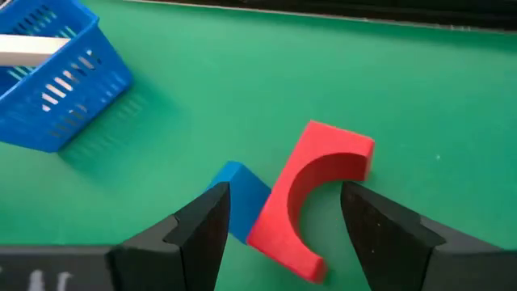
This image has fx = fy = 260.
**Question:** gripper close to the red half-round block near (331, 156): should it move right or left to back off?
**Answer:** Left

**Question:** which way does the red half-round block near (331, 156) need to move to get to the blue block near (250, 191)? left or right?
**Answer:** Left

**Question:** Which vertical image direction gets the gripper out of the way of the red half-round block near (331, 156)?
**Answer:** Down

